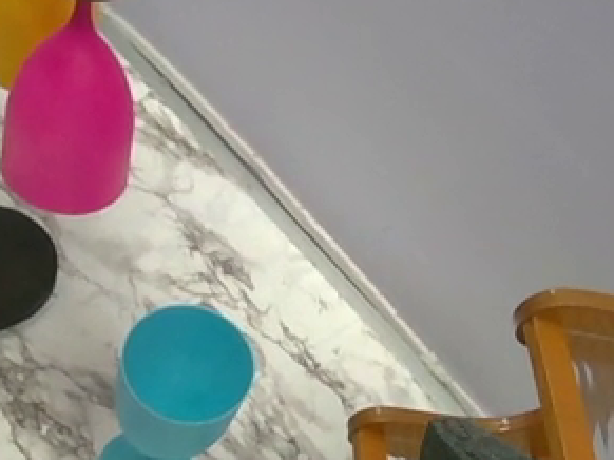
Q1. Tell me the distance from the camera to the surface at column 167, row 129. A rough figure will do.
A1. 860 millimetres

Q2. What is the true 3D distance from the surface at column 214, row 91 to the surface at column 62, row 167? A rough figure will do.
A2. 410 millimetres

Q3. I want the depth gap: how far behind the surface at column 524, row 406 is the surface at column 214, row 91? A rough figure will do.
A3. 162 millimetres

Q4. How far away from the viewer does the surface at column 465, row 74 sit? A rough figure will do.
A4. 666 millimetres

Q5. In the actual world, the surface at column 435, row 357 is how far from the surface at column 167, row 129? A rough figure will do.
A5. 353 millimetres

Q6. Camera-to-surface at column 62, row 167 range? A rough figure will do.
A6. 500 millimetres

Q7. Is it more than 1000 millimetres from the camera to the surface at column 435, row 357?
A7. no

